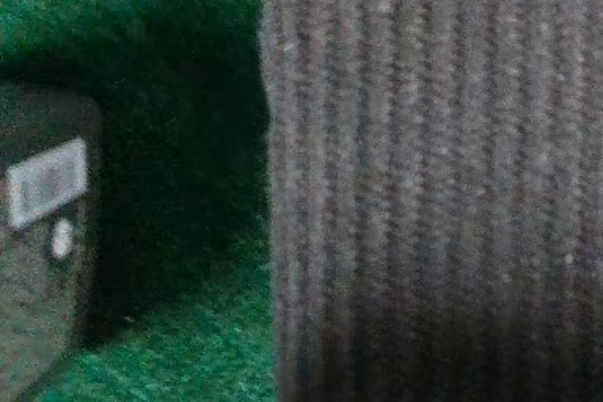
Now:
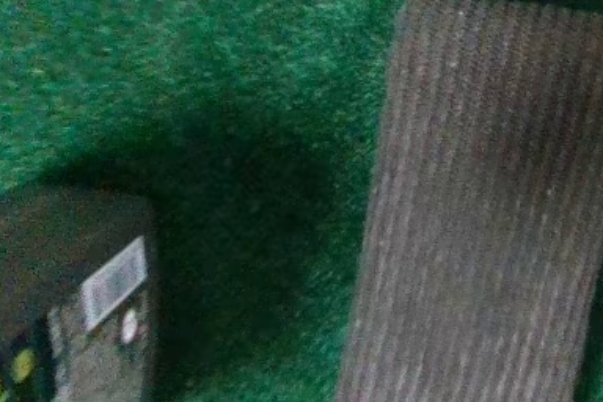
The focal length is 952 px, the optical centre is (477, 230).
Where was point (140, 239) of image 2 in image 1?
[81, 143]
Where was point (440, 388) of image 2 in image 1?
hidden
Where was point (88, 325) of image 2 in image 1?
[12, 222]
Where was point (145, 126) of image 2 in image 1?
[98, 18]
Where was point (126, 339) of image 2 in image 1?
[57, 255]
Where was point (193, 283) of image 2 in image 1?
[141, 204]
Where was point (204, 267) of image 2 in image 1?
[155, 186]
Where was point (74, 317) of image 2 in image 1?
out of view
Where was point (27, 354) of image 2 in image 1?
out of view
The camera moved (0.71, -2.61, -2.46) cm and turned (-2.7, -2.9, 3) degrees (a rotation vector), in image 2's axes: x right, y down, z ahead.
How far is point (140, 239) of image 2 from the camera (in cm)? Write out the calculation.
Match in image 1: (81, 143)
Lens distortion: small
Without the rotation = (81, 143) rotated by (2.7, 2.9, -3) degrees = (130, 119)
Disparity in y = 119 - 239 = -120 px
Pixels from centre = 119 - 230 = -111 px
Depth = (focal length * move down - pixels from centre * move ahead) / disparity = (952 * (-2.61) - (-111) * (-2.46)) / (-120) = (-2484.72 - 273.06) / (-120) = -2757.78 / (-120) = 23.0 cm
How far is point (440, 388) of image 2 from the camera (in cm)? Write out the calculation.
Match in image 1: hidden, so can't triangulate
Estimated depth ≈ 22.4 cm
